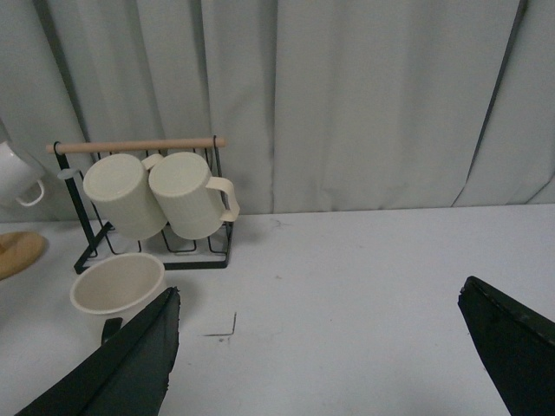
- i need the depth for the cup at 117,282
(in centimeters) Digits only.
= 40.3
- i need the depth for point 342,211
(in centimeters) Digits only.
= 63.9
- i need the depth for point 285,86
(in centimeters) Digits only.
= 48.0
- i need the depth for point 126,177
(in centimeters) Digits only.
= 41.5
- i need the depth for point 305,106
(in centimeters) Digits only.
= 50.1
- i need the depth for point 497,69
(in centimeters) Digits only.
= 47.7
